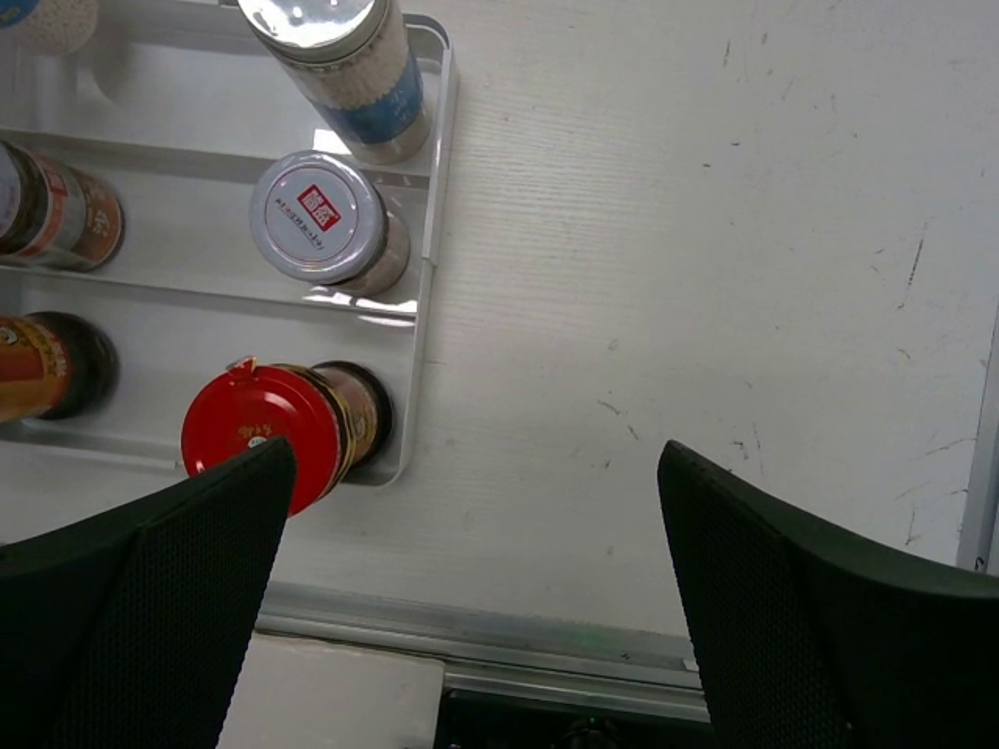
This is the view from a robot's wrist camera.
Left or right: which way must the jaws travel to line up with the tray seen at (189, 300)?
left
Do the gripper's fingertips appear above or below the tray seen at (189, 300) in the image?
below
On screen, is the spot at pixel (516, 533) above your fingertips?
no
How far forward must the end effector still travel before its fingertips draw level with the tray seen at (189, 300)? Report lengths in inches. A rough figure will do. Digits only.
8
